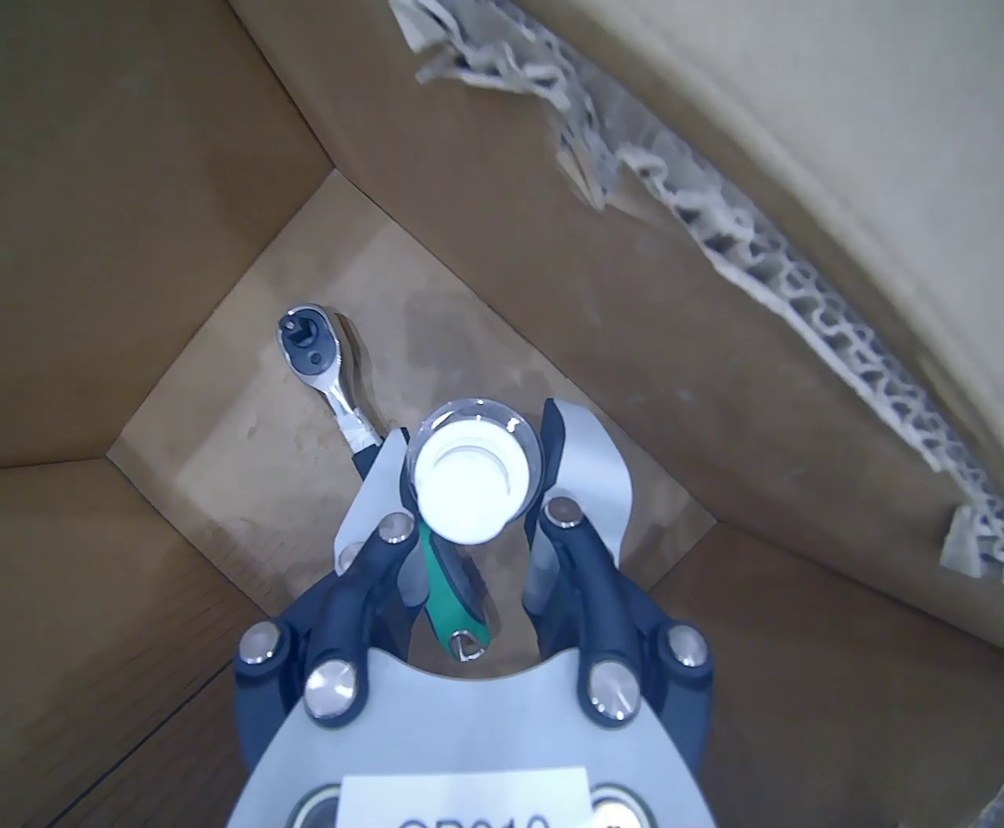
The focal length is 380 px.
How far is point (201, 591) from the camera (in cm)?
20.1
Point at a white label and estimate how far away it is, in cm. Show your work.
Location: (552, 797)
Edge pixels: (340, 797), (590, 797)
Apparent span = 590 - 340 = 250 px
Real span ≈ 3.3 cm
Depth = focal length * real span / apparent span = 380 * 3.3 / 250 = 5.0 cm
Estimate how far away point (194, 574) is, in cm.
20.7
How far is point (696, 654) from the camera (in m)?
0.07
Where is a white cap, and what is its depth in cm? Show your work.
Location: (472, 470)
Edge pixels: (471, 419), (471, 544)
Apparent span = 544 - 419 = 125 px
Real span ≈ 2.8 cm
Depth = focal length * real span / apparent span = 380 * 2.8 / 125 = 8.5 cm
